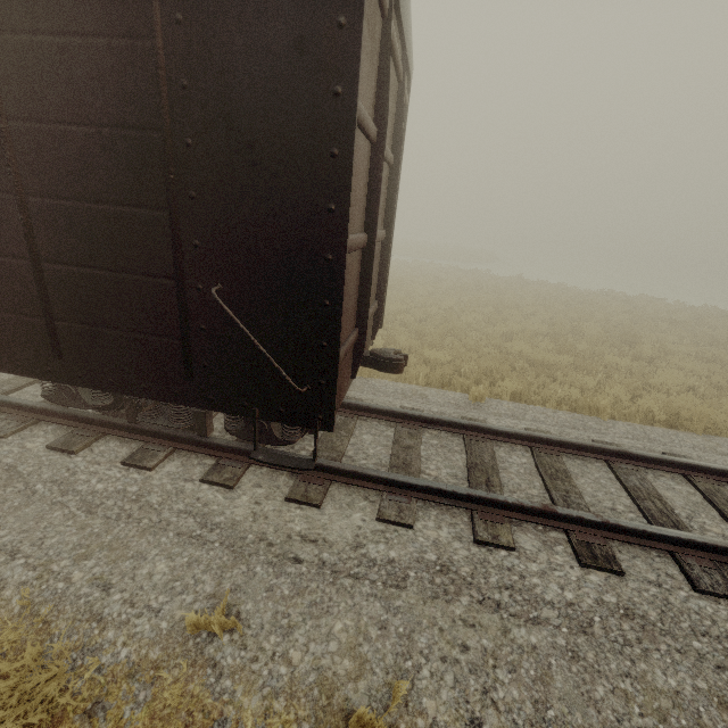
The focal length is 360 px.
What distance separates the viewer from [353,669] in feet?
8.74

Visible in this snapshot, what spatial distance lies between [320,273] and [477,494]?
2.88 meters

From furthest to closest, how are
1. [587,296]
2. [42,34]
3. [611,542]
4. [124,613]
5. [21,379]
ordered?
[587,296] > [21,379] > [611,542] > [124,613] > [42,34]

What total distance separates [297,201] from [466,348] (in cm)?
889

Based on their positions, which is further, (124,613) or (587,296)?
(587,296)

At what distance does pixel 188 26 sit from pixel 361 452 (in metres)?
4.29

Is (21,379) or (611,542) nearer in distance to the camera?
(611,542)

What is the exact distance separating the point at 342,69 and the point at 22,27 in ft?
7.33

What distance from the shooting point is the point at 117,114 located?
2.54 m

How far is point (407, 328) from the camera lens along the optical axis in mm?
12148

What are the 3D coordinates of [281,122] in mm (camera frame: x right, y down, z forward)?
(-539, -1581, 2381)

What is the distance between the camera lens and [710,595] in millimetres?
3320

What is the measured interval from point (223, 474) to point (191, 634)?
1.58 meters

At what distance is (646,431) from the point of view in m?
6.41

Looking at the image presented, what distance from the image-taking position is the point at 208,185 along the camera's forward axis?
103 inches

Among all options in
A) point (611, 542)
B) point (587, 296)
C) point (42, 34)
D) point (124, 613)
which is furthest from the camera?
point (587, 296)

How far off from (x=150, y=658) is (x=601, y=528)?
4.23 m

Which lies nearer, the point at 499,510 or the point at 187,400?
the point at 187,400

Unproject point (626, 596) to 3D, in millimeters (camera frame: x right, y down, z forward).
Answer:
(2342, 2078, 3252)

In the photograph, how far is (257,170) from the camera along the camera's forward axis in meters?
2.51

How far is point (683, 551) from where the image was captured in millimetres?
3678

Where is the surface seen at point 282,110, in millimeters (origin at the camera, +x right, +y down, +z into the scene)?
(-526, -1638, 2355)

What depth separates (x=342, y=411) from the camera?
5629 millimetres
